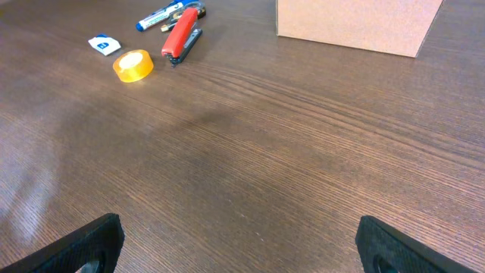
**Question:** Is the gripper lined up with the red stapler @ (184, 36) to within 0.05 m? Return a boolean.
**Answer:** False

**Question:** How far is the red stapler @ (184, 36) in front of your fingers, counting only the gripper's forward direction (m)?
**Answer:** Approx. 0.330 m.

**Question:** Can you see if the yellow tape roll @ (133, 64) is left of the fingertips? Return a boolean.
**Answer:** True

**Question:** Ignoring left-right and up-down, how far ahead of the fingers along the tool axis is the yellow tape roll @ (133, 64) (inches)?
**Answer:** Approx. 11.7 in.

